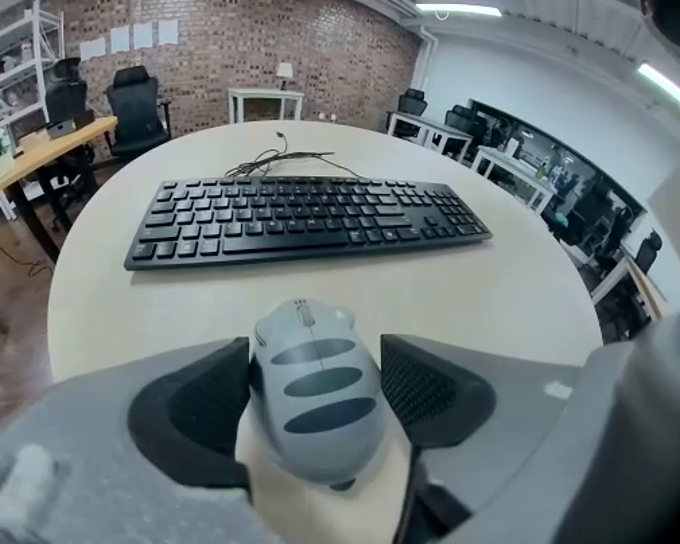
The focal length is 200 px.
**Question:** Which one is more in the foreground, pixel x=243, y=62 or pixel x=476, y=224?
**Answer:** pixel x=476, y=224

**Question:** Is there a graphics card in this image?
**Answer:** no

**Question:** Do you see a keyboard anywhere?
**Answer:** yes

